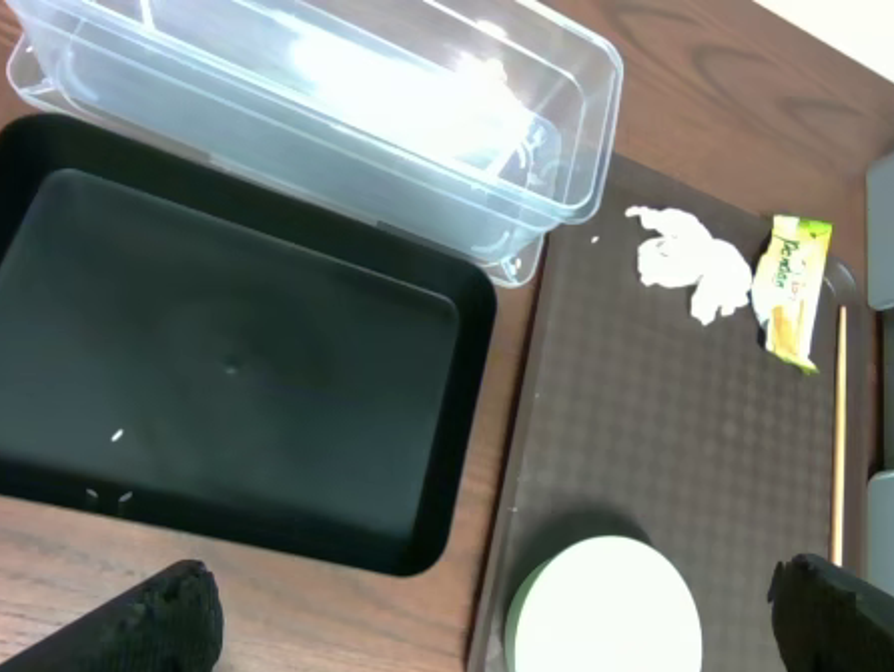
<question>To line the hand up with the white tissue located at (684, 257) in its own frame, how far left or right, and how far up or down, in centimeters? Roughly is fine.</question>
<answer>Right 15 centimetres and down 7 centimetres.</answer>
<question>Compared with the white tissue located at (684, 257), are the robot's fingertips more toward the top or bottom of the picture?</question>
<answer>Bottom.</answer>
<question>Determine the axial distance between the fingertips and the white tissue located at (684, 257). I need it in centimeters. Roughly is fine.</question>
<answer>41 centimetres.</answer>
